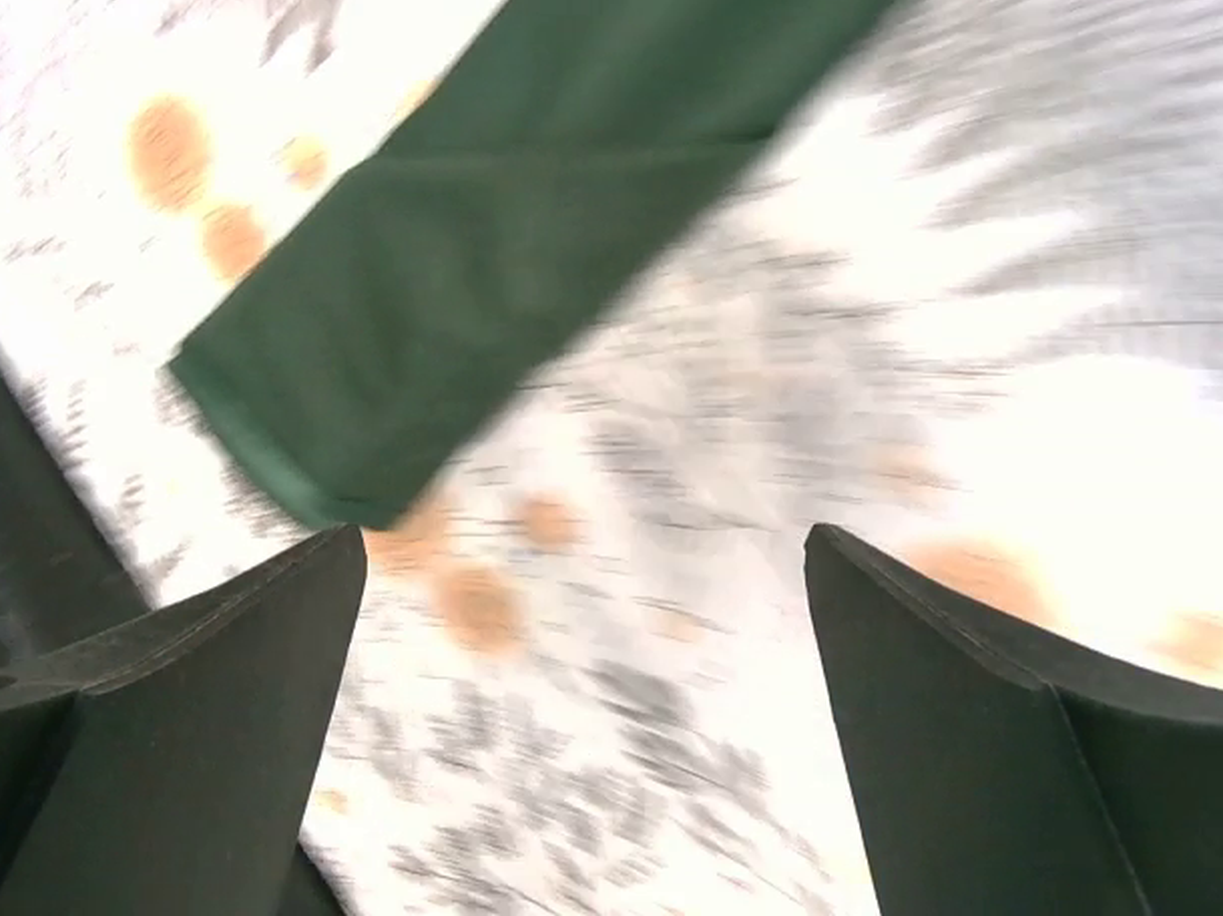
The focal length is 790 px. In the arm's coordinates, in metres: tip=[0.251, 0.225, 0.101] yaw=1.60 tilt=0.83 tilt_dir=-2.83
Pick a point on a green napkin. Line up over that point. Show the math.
Green napkin: at (635, 77)
Going straight down, the gripper lands at: (669, 486)
Gap right in the image ~ -0.004 m
Gap up in the image ~ 0.105 m
Image right, in the arm's axes = (cos(yaw), sin(yaw)) = (cos(1.60), sin(1.60)) = (-0.029, 1.000)
Image up, in the arm's axes = (-sin(yaw), cos(yaw)) = (-1.000, -0.029)
Move = gap right * image right + gap up * image up = -0.004 * (-0.029, 1.000) + 0.105 * (-1.000, -0.029) = (-0.105, -0.007) m
Goal = tip + move = (0.251, 0.225) + (-0.105, -0.007) = (0.146, 0.218) m
Length of the move = sqrt((-0.105)**2 + (-0.007)**2) = 0.105 m
Lined up before moving (within 0.02 m)? 0.105 >= 0.02, so no
